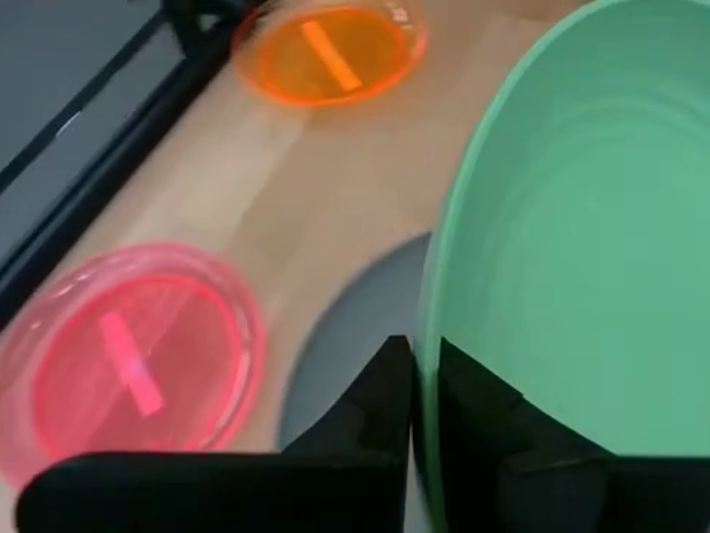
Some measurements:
What is the depth value of the surface at (632,224)?

14.2 centimetres

Which of these two is further from the camera: the surface at (145,282), the surface at (709,86)?

the surface at (145,282)

Pick the nearer of the surface at (543,222) and the surface at (346,441).

the surface at (346,441)

What distance is there between the surface at (709,86) and the surface at (169,335)?

28.3 centimetres

